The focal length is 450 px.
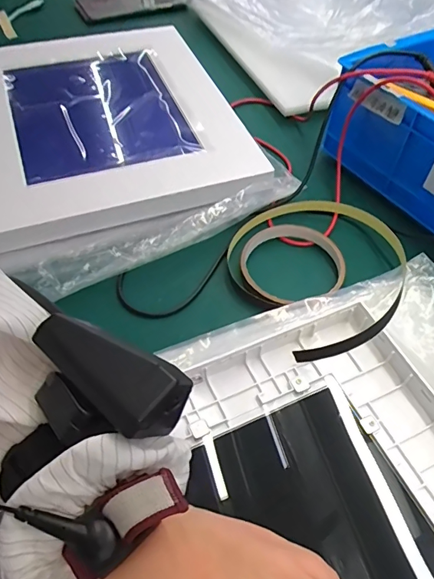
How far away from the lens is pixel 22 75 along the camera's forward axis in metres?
0.520

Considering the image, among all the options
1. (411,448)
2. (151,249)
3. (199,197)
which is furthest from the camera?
(199,197)

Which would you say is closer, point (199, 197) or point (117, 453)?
point (117, 453)

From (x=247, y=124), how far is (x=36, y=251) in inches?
11.56

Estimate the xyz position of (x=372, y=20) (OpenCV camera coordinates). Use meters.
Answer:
(0.182, -0.310, 0.534)

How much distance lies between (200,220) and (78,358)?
20.1 cm

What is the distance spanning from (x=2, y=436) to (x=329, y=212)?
32.0cm

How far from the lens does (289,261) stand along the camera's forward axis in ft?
1.264

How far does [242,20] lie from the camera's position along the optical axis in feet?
1.985

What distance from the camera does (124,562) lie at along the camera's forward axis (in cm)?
17.2

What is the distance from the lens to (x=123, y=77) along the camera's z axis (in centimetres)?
51.9

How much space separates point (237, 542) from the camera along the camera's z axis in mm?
179

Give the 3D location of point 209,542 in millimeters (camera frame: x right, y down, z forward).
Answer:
(-3, 105, 177)

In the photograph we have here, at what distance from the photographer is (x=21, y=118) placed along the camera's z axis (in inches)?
18.77

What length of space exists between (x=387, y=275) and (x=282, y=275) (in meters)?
0.087

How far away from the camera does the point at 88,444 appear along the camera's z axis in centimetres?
17.3

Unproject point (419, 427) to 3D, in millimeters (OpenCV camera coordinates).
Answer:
(126, 86, 263)

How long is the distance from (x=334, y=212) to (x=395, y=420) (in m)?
0.205

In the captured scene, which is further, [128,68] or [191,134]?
[128,68]

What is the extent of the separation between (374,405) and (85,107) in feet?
1.356

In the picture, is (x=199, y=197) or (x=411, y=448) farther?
(x=199, y=197)

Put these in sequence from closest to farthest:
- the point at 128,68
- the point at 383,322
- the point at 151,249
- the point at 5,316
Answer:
the point at 5,316 < the point at 383,322 < the point at 151,249 < the point at 128,68

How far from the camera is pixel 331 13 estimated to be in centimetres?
59.4
